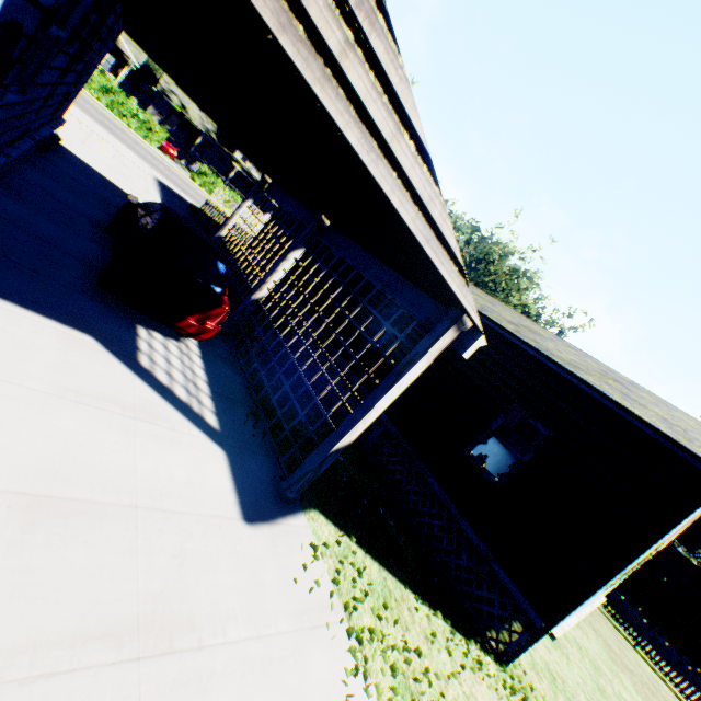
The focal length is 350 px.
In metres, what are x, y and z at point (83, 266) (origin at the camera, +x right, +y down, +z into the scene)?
(-4.71, -1.48, 6.20)

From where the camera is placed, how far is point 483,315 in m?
7.58

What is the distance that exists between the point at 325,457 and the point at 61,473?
2.95 metres

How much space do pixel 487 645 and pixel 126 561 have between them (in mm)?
6437

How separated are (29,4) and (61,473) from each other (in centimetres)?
351

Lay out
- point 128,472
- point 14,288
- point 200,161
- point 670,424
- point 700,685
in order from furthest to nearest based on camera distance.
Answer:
1. point 200,161
2. point 700,685
3. point 670,424
4. point 14,288
5. point 128,472

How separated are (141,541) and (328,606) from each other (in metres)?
2.33

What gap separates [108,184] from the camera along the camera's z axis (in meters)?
11.5

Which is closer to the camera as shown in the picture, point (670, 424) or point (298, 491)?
point (298, 491)

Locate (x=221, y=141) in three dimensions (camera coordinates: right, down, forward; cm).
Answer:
(-1761, -2856, 4797)

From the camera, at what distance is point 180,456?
4.33m

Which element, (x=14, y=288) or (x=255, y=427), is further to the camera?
(x=255, y=427)

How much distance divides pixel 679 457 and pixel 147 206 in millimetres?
10311

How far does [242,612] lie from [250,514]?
47.3 inches

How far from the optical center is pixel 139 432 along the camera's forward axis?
13.6 feet

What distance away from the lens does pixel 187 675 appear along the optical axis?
8.64 ft

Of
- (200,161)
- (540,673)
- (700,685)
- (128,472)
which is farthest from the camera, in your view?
(200,161)

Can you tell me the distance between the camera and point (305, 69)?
89.3 inches

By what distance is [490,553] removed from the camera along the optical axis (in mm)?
6688

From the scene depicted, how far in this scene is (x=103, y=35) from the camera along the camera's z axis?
6.07 metres

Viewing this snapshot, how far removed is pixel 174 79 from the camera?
8.62 meters

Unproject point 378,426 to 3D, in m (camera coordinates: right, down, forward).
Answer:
(0.76, 2.06, 9.49)

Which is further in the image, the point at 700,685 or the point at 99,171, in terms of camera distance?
the point at 700,685
